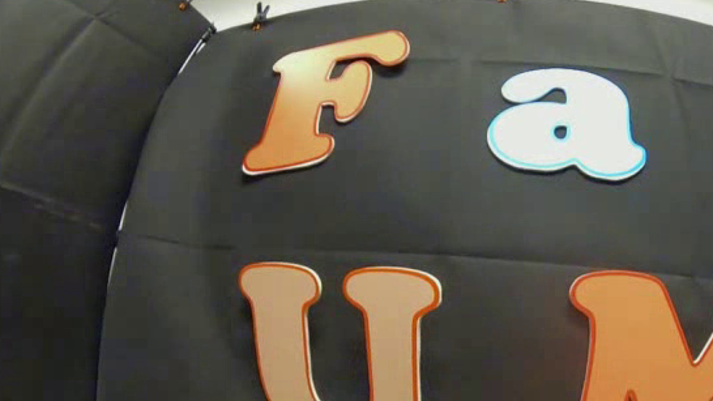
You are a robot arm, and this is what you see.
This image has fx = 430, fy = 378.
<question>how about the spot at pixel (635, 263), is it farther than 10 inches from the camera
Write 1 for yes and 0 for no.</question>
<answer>1</answer>
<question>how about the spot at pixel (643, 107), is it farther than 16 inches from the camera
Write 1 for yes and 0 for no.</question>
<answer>1</answer>
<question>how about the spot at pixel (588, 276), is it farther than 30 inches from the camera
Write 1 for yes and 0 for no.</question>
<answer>0</answer>
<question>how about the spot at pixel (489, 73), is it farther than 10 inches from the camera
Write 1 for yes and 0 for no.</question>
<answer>1</answer>
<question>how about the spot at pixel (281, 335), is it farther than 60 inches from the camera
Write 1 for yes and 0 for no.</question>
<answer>0</answer>
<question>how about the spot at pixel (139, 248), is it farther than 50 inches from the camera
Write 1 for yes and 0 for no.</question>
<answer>0</answer>
